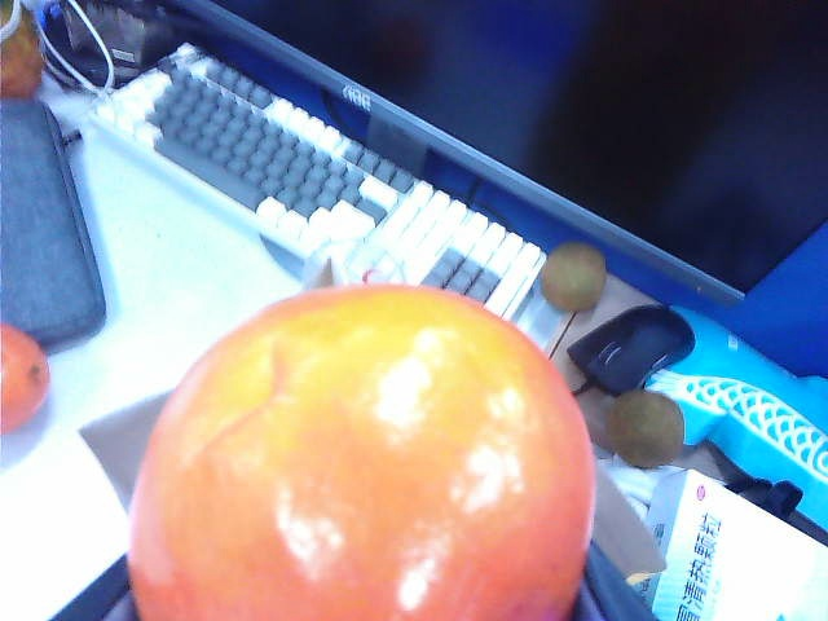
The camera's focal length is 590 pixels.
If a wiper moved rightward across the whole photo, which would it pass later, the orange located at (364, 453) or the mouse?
the mouse
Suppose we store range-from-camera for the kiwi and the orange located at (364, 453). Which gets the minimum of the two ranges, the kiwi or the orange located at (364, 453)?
the orange
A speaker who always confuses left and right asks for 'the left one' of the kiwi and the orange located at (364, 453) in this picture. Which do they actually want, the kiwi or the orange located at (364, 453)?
the kiwi
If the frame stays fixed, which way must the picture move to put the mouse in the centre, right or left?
left
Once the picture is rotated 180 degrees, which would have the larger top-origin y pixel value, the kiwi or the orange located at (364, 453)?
the kiwi
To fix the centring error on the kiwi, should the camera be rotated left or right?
right
